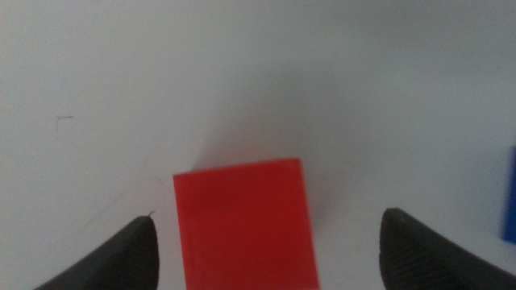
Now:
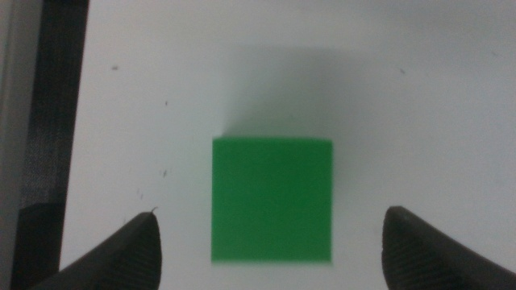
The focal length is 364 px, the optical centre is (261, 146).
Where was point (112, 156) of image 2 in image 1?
out of view
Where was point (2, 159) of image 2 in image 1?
out of view
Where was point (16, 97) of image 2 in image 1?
out of view
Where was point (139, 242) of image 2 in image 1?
on the gripper
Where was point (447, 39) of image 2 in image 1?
out of view
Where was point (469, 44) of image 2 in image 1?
out of view
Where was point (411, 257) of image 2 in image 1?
on the gripper
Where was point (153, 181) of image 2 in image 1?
out of view
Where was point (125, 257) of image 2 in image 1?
on the gripper
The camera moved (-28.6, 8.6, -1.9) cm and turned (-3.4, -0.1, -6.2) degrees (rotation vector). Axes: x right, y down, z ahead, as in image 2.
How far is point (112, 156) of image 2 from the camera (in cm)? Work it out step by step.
Same point in image 1: out of view, so can't triangulate
Depth ≈ 19.6 cm
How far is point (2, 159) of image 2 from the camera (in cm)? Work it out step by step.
Same point in image 1: out of view, so can't triangulate
Depth ≈ 20.7 cm
